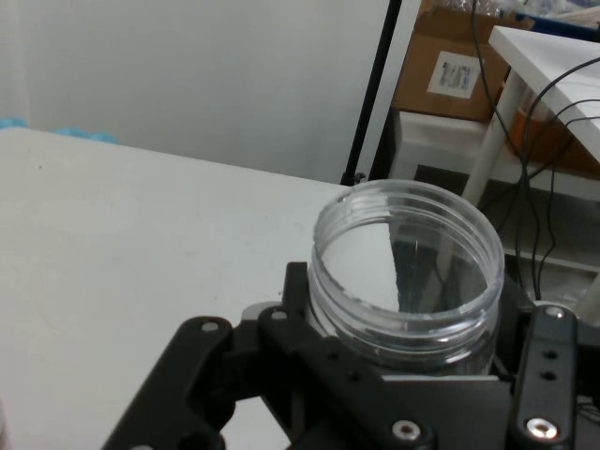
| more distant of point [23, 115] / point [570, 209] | point [570, 209] |
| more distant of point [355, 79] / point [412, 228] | point [355, 79] |
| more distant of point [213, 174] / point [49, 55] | point [49, 55] |
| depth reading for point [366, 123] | 0.99 meters |
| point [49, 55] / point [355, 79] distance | 0.65 meters |
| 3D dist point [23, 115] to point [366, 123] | 0.78 meters |
